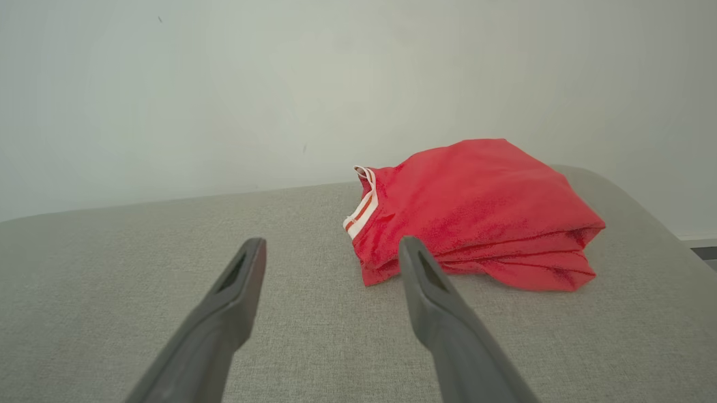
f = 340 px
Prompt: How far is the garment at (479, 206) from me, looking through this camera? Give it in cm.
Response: About 28.7 cm

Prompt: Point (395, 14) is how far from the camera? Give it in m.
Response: About 0.495 m

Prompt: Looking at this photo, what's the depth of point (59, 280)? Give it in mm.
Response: About 349 mm

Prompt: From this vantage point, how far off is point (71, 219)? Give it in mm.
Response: About 482 mm

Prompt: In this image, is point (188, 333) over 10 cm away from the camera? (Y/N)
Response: N

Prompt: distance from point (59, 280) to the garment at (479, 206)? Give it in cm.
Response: About 45.0 cm

